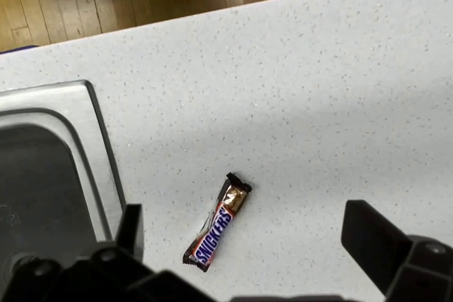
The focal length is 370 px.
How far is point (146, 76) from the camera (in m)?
0.411
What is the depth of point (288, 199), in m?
0.452
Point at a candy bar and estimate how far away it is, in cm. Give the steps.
Location: (217, 226)
Edges: (194, 265), (240, 179)
Size in the image = √((240 − 194)² + (265 − 179)²) = 98 px
Real size ≈ 12.3 cm
Depth = focal length × real size ÷ size in the image = 370 × 12.3 ÷ 98 = 46.4 cm
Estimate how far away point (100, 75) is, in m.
0.412
